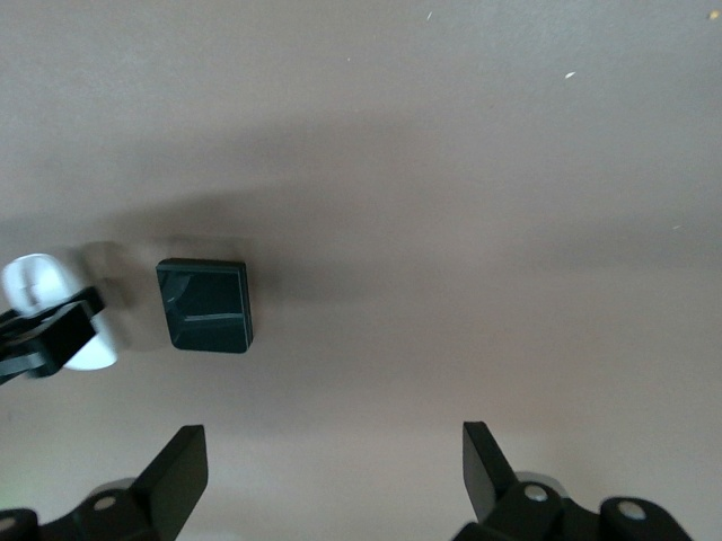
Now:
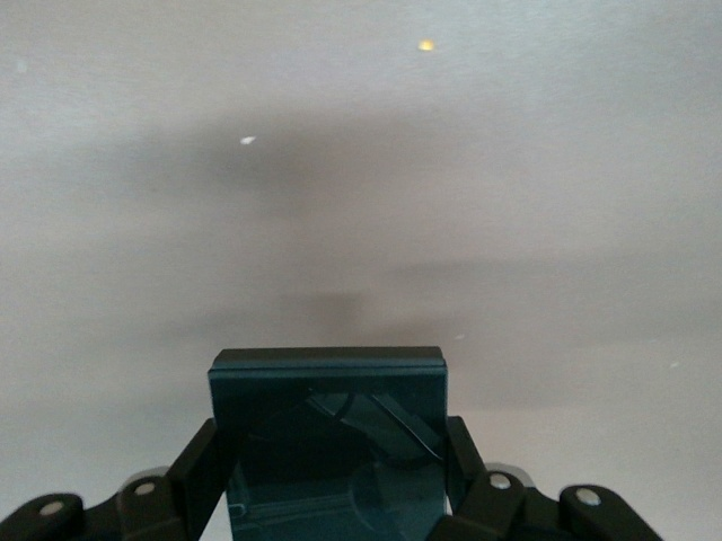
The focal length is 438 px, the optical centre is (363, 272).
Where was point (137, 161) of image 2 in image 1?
[489, 83]
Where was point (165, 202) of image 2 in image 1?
[499, 113]
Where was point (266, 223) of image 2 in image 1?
[566, 133]
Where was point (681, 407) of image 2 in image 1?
out of view
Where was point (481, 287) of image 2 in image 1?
[703, 188]
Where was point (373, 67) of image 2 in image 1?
[674, 27]
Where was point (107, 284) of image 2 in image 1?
[436, 171]
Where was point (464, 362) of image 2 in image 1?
[676, 244]
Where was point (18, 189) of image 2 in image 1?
[397, 98]
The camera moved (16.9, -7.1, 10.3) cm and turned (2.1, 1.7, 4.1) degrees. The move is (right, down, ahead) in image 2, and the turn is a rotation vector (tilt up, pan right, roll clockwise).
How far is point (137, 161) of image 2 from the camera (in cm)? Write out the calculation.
Same point in image 1: (489, 83)
Lens distortion: small
Without the rotation = (489, 83) rotated by (-2.1, -1.7, -4.1) degrees = (460, 95)
Parallax in x = 460 − 137 = 323 px
Pixels from centre = 460 − 363 = 97 px
Depth = (focal length × move right − pixels from centre × move ahead) ÷ parallax = (438 × 16.9 − 97 × 10.3) ÷ 323 = (7402.2 − 999.1) ÷ 323 = 6403.1 ÷ 323 = 19.8 cm
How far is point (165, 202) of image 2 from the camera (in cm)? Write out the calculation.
Same point in image 1: (499, 113)
Lens distortion: small
Without the rotation = (499, 113) rotated by (-2.1, -1.7, -4.1) degrees = (472, 124)
Parallax in x = 472 − 165 = 307 px
Pixels from centre = 472 − 363 = 109 px
Depth = (focal length × move right − pixels from centre × move ahead) ÷ parallax = (438 × 16.9 − 109 × 10.3) ÷ 307 = (7402.2 − 1122.7) ÷ 307 = 6279.5 ÷ 307 = 20.5 cm
